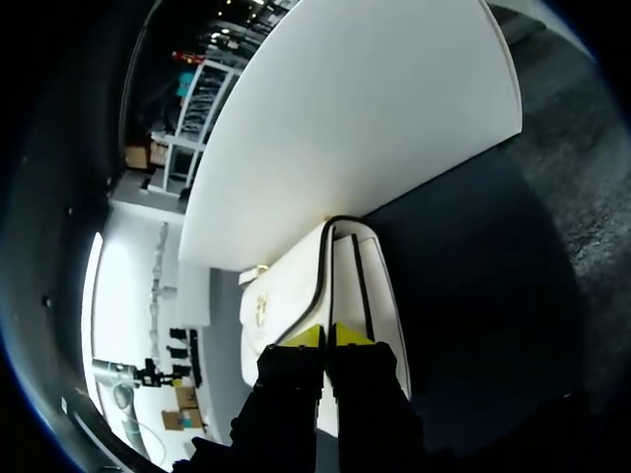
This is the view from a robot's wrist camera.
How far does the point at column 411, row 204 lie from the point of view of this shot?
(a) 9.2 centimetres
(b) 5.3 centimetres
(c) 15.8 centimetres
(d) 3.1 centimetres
(c) 15.8 centimetres
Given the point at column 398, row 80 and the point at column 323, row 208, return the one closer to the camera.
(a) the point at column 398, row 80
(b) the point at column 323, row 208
(a) the point at column 398, row 80
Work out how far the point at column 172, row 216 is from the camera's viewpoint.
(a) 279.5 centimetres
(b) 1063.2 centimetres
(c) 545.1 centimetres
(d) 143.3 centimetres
(a) 279.5 centimetres
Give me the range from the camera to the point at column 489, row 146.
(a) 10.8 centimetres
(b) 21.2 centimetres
(a) 10.8 centimetres
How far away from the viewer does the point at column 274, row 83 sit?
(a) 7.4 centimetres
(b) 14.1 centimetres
(a) 7.4 centimetres
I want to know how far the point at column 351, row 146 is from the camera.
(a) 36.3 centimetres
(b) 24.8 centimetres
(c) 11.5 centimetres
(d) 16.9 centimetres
(c) 11.5 centimetres
